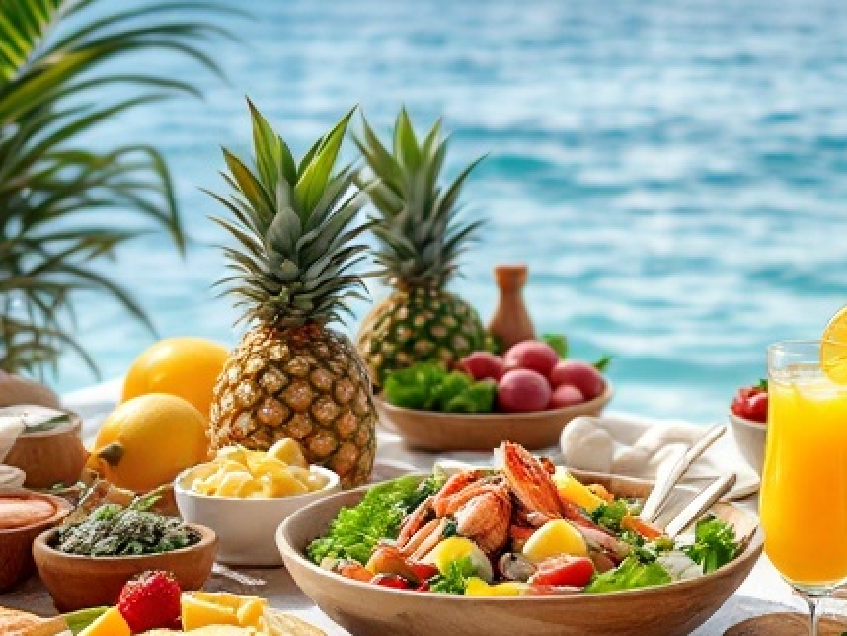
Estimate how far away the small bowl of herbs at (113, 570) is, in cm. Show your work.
Edges: (34, 568), (213, 533)
True size ≈ 24.2 cm
Size in pixels = √((213 - 34)² + (568 - 533)²) = 182 px
Focal length ≈ 1760 px
Distance from the camera = focal length × true size / size in pixels = 1760 × 24.2 / 182 = 234.0 cm
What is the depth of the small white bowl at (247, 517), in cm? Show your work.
Edges: (174, 490), (340, 486)
True size ≈ 24.6 cm
Size in pixels = √((340 - 174)² + (490 - 486)²) = 166 px
Distance from the camera = focal length × true size / size in pixels = 1760 × 24.6 / 166 = 260.8 cm
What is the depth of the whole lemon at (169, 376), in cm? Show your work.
Edges: (131, 365), (217, 381)
True size ≈ 16.4 cm
Size in pixels = √((217 - 131)² + (381 - 365)²) = 87 px
Distance from the camera = focal length × true size / size in pixels = 1760 × 16.4 / 87 = 331.8 cm
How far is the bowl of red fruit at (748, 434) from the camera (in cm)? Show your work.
Edges: (757, 381), (757, 476)
True size ≈ 15.6 cm
Size in pixels = 476 - 381 = 95 px
Distance from the camera = focal length × true size / size in pixels = 1760 × 15.6 / 95 = 289.0 cm
